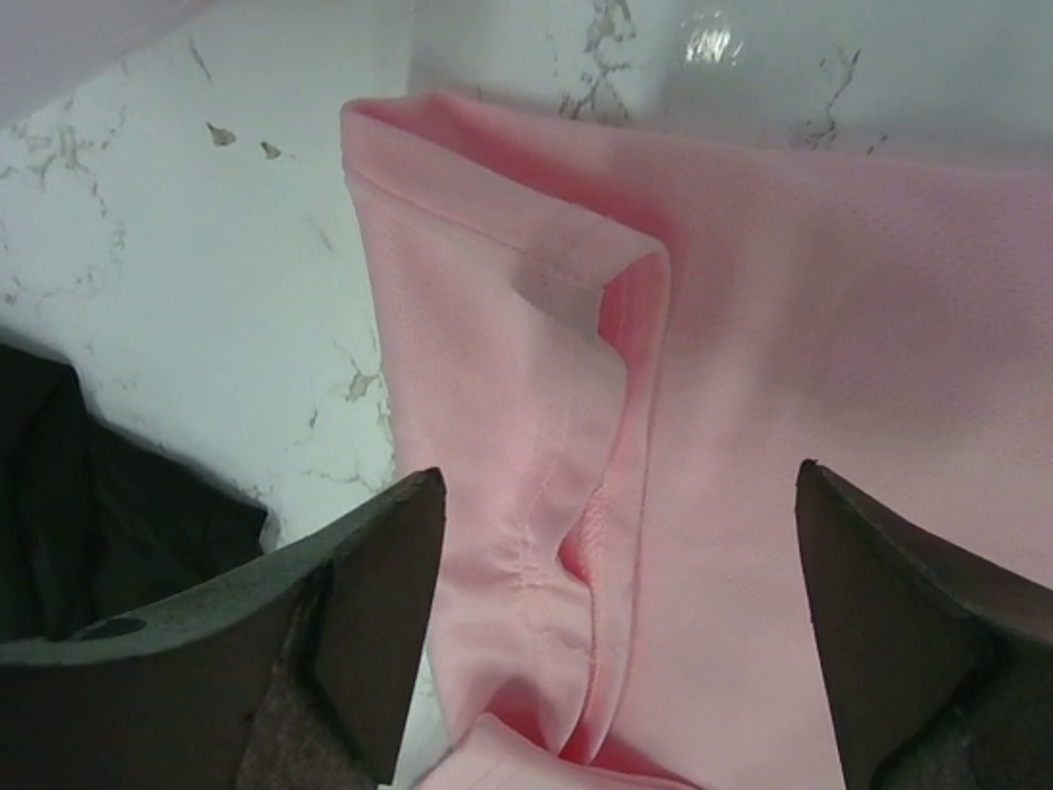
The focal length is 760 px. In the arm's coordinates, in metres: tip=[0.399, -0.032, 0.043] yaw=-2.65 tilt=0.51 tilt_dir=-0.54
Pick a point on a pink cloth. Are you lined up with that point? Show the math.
Pink cloth: at (635, 323)
Spot straight below the gripper: (654, 421)
Offset right in the image ≈ -0.003 m
Offset up in the image ≈ 0.026 m
Image right, in the arm's axes = (cos(yaw), sin(yaw)) = (cos(-2.65), sin(-2.65)) = (-0.882, -0.472)
Image up, in the arm's axes = (-sin(yaw), cos(yaw)) = (0.472, -0.882)
Move = offset right × image right + offset up × image up = -0.003 × (-0.882, -0.472) + 0.026 × (0.472, -0.882) = (0.015, -0.022) m
New position = tip + move = (0.399, -0.032) + (0.015, -0.022) = (0.414, -0.054) m
Length of the move = √(0.015² + (-0.022)²) = 0.027 m
Lined up (within 0.02 m)? 0.027 ≥ 0.02, so no
